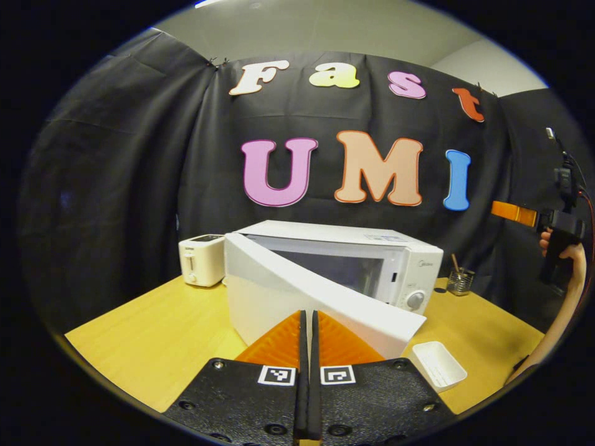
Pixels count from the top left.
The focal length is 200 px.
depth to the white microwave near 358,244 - 33.9 cm
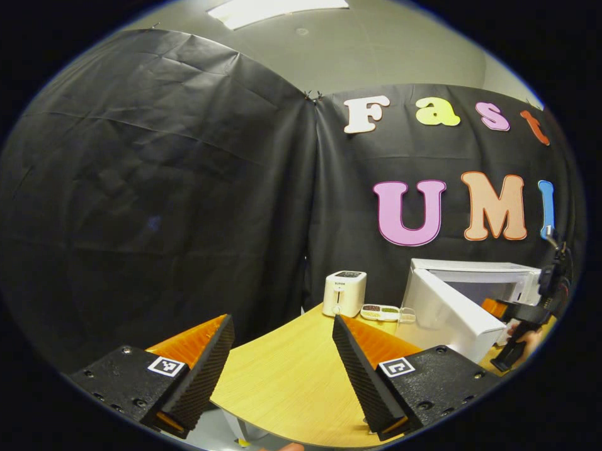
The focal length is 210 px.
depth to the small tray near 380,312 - 62.2 cm
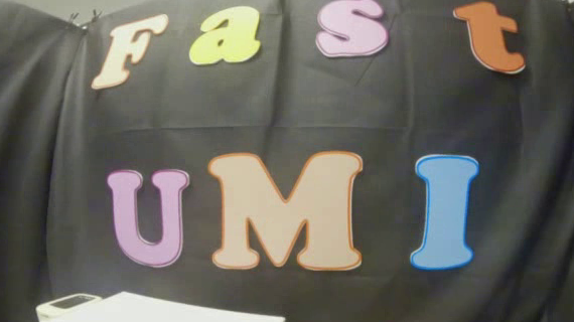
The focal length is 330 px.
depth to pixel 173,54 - 90.3 cm
